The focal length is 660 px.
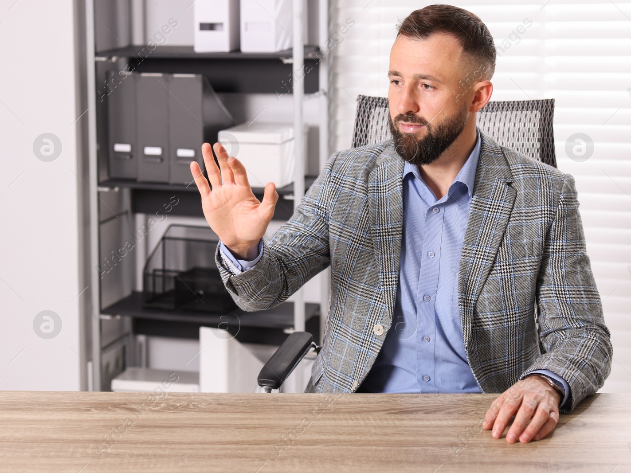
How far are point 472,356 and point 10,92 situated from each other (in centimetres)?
194

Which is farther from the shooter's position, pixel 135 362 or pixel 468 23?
pixel 135 362

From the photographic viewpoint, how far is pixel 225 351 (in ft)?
8.17

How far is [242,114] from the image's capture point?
268 centimetres

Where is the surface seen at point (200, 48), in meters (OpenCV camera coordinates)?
(-0.41, -0.68, 2.38)

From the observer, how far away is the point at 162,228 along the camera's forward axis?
2821 mm

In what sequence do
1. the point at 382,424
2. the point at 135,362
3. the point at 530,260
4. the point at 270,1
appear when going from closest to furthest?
the point at 382,424 < the point at 530,260 < the point at 270,1 < the point at 135,362

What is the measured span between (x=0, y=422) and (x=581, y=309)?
42.3 inches

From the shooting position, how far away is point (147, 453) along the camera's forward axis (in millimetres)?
930

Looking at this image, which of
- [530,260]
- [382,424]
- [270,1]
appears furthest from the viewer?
[270,1]

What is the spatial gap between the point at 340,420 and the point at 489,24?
185 cm

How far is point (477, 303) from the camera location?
136cm

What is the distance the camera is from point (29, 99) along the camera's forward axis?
2408 mm

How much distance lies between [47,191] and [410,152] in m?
1.58

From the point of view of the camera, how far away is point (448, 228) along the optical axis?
1.43 metres

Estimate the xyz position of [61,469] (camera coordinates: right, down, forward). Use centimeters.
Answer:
(-34, 31, 89)

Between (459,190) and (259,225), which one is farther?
(459,190)

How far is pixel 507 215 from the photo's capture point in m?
1.39

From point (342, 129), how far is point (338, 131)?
2 cm

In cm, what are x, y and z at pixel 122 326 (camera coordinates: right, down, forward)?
(-83, 39, 284)

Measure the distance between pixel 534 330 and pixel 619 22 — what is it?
1421mm

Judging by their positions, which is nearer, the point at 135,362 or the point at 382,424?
the point at 382,424

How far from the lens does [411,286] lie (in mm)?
1419
